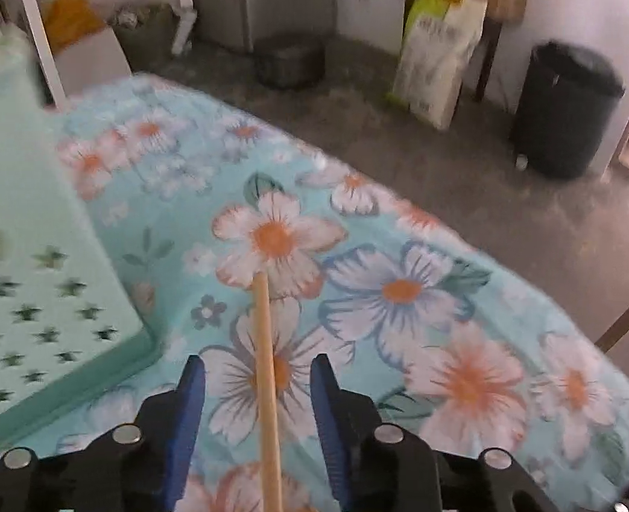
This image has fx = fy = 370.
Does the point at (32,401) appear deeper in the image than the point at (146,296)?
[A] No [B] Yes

[A]

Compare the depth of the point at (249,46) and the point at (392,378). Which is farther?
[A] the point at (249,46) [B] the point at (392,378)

[A]

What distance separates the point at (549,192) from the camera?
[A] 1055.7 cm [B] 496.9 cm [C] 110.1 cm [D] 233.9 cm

[C]

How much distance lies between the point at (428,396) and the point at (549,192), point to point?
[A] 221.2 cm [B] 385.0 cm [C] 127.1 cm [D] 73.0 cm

[C]

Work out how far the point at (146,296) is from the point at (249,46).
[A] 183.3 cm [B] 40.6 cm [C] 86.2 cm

[A]

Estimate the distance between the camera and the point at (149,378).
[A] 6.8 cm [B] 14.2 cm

[B]

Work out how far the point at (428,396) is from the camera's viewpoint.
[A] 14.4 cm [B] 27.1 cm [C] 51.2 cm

[A]

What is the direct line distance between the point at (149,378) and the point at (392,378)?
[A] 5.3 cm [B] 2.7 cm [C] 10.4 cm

[C]

